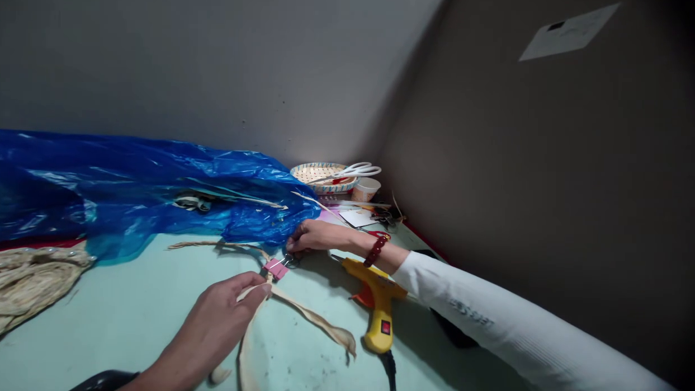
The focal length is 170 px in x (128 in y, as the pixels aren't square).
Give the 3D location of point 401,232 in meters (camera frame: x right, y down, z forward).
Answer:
(0.121, 0.110, 0.407)

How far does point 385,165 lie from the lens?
499 millimetres

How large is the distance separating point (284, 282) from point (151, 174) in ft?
1.057

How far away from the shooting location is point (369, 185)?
44.0 cm

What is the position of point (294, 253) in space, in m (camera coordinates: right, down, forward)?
(-0.086, 0.126, 0.278)

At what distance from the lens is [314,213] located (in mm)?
305

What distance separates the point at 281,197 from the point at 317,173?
15.9cm

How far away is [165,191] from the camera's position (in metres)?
0.272

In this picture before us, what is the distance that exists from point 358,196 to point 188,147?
0.377 m

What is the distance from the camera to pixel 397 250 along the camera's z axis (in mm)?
204

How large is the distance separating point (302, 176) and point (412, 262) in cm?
35.7

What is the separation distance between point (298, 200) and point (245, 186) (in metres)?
0.136

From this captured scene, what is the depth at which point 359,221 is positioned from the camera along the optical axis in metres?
0.407

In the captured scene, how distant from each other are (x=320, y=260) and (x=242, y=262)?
122 millimetres

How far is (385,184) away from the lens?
0.513 m

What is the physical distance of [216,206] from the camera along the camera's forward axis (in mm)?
371

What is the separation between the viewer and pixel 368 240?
0.214 meters

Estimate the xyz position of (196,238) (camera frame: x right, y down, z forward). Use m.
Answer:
(-0.253, 0.097, 0.269)
